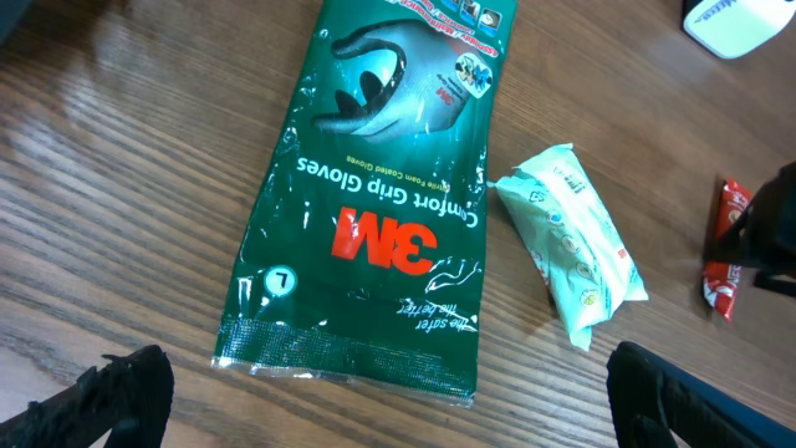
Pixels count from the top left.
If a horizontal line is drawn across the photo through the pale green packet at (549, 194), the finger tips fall below it.
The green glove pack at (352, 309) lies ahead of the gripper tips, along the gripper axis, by 10 cm.
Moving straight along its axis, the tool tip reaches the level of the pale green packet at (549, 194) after 17 cm.
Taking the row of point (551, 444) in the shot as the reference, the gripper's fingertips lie above it.
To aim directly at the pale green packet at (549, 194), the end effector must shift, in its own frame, down.
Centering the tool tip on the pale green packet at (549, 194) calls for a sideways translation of 9 cm to the right.
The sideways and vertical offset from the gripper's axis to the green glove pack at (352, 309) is 2 cm to the left and 6 cm down.
